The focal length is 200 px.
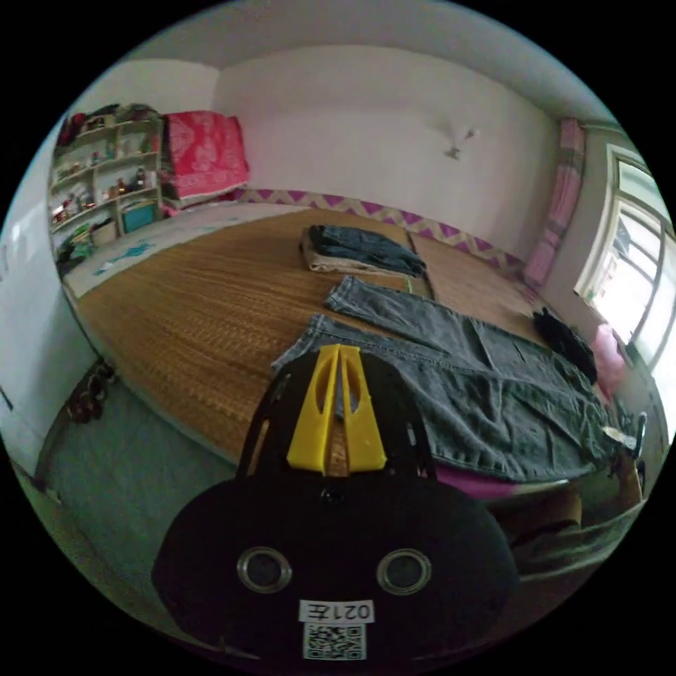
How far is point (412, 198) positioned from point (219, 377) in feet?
6.766

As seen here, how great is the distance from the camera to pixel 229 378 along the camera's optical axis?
245 millimetres

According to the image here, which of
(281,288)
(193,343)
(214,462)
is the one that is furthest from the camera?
(281,288)

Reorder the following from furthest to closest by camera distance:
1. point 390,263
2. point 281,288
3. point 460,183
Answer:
point 460,183, point 390,263, point 281,288

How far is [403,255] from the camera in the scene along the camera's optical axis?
0.622 meters

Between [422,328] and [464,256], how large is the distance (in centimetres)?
149.4

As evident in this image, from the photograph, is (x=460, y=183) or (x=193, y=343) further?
(x=460, y=183)

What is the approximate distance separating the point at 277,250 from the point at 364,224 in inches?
38.96

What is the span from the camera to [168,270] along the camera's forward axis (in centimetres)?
45.0

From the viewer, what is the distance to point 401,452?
6.3 cm

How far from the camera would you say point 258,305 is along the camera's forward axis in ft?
1.286

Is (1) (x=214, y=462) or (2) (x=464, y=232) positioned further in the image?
(2) (x=464, y=232)

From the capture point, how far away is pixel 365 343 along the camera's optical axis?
0.334m

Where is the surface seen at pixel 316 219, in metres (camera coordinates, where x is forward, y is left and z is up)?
(1.218, 0.172, 0.867)

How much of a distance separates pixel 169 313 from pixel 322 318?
323mm

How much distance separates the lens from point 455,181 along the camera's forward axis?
1.277 meters

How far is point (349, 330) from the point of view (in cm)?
35.2

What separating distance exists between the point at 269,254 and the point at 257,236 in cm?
24.8

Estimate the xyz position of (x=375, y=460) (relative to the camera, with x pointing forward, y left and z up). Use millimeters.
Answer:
(61, -12, -40)

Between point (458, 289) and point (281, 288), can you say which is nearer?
point (281, 288)

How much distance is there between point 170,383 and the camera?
21.2 cm

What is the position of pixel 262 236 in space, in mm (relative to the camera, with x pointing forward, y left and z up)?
(755, 345, 468)

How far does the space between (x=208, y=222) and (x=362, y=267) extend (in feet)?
3.603
